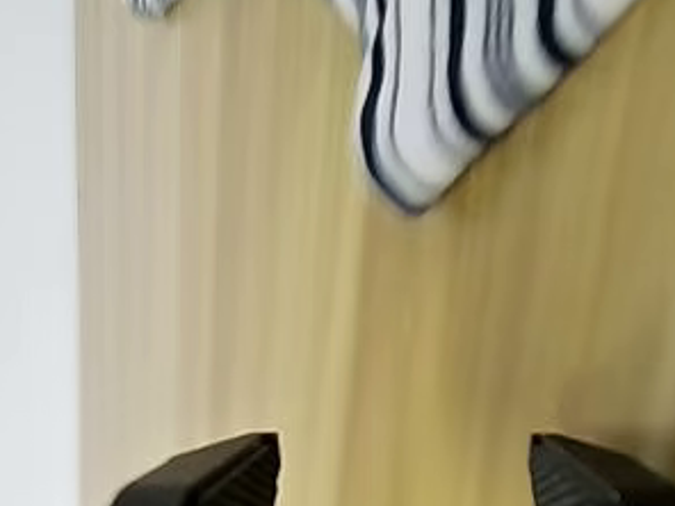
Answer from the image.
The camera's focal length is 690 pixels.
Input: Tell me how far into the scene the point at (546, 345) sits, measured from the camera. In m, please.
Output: Estimated at 0.110 m.
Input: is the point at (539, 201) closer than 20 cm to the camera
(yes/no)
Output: Yes.
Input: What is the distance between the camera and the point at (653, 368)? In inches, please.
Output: 3.6 in, roughly.
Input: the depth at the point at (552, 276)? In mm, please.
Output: The camera is 109 mm from the point at (552, 276).
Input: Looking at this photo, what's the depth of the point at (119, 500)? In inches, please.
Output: 2.8 in.
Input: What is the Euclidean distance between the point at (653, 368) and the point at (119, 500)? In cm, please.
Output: I'd say 7.1 cm.
